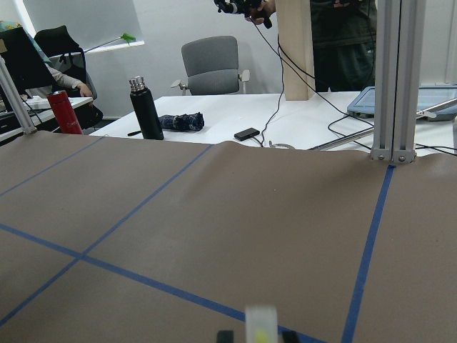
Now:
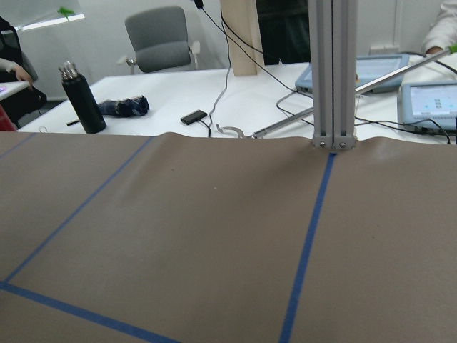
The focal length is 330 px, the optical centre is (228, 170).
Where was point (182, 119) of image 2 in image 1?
[235, 135]
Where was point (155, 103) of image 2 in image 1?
[209, 121]
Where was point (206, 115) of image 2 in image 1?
[259, 133]
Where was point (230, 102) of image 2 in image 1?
[281, 123]
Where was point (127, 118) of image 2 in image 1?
[183, 133]
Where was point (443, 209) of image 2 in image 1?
out of view
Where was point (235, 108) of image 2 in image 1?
[287, 128]
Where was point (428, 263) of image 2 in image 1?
out of view
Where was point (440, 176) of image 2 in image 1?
out of view
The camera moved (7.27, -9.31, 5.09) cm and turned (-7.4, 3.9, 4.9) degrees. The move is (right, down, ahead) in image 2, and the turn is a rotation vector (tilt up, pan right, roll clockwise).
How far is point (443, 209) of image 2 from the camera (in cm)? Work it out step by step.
Same point in image 1: out of view, so can't triangulate
Depth by eye ≈ 37.9 cm
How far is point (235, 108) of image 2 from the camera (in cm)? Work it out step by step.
Same point in image 1: (287, 128)
Lens distortion: small
With the camera's turn undone = (287, 128) rotated by (7.4, -3.9, -4.9) degrees = (260, 80)
Shift in y = 80 - 108 = -28 px
Pixels from centre = 80 - 170 = -90 px
Depth = (focal length · move down - pixels from centre · move ahead) / shift = (330 · (-9.31) - (-90) · 5.09) / (-28) = (-3072.3 - (-458.1)) / (-28) = -2614.2 / (-28) = 93.4 cm
